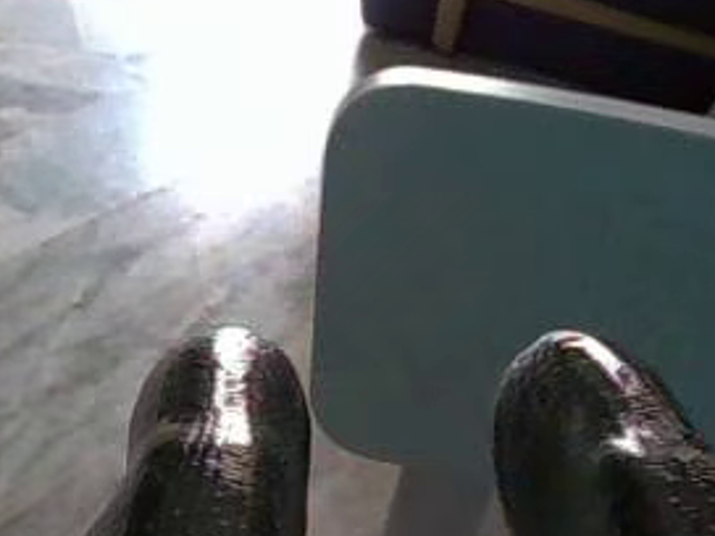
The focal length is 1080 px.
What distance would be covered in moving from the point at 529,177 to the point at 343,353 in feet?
0.41

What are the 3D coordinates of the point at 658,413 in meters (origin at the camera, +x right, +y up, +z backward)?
(0.024, -0.012, -0.085)

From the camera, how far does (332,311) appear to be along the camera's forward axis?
19.82 inches

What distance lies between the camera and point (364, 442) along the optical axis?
53.2 centimetres

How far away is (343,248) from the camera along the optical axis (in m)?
0.49

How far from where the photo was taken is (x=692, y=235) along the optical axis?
0.47m

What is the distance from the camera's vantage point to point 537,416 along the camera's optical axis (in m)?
0.10

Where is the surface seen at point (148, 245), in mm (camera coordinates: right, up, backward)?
(-279, 28, -1410)

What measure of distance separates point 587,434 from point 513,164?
1.268 feet

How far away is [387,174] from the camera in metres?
0.47

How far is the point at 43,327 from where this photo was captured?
4.117 feet

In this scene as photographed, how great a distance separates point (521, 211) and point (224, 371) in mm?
396

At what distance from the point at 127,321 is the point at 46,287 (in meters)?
0.12

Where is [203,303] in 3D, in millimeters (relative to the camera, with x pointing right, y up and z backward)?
(-196, -47, -1341)

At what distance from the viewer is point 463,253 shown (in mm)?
483

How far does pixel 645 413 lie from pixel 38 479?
1079mm

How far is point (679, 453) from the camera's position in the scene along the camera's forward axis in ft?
0.26
